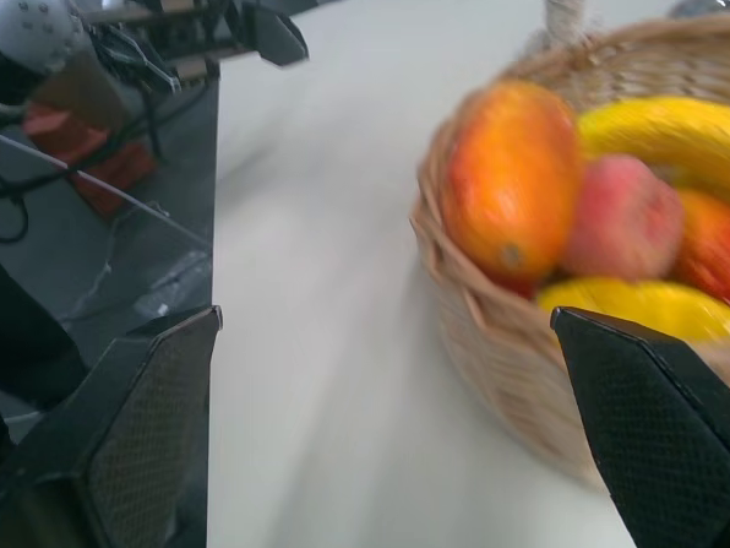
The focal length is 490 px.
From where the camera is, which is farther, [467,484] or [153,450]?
[467,484]

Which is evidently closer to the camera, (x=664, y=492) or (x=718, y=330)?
(x=664, y=492)

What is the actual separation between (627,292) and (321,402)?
0.529 ft

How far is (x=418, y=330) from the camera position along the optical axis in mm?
278

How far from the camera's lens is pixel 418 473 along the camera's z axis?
226 millimetres

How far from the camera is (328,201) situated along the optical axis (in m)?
0.384

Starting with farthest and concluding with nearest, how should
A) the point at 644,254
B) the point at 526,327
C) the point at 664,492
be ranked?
the point at 644,254 > the point at 526,327 > the point at 664,492

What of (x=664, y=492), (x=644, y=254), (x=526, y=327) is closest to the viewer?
(x=664, y=492)

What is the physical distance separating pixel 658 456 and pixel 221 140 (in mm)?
499

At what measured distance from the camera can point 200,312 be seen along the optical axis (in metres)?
0.096

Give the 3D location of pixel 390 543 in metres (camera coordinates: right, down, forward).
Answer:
(0.011, 0.118, 0.210)

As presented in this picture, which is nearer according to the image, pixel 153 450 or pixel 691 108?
pixel 153 450

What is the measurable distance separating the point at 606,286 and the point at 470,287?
7.9cm

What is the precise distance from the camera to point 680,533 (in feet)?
0.212

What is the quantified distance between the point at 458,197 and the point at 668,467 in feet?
0.428

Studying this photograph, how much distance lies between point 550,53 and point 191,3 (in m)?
0.208

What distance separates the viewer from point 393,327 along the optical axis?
0.933 feet

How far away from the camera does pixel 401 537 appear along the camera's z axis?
21.1 cm

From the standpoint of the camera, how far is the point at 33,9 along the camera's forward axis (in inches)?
11.06

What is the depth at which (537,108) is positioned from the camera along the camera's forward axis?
202 millimetres

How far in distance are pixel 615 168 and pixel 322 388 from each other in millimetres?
184

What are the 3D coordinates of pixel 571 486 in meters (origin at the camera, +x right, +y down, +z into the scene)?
(0.087, 0.090, 0.204)

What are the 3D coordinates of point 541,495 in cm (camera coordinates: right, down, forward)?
(7.5, 9.4, 20.5)
